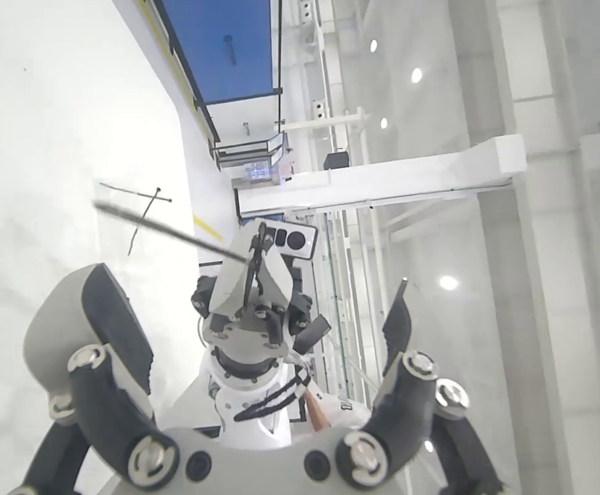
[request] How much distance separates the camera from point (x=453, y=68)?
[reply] It's 337.0 cm away.
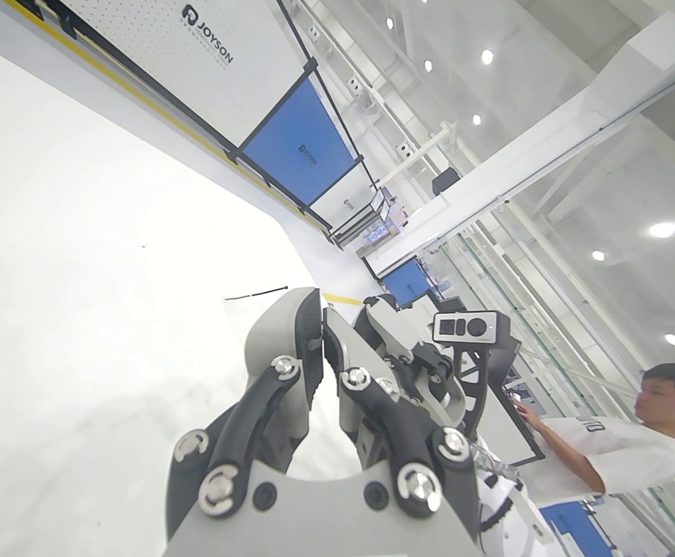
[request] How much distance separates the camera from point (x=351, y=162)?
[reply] It's 318.1 cm away.
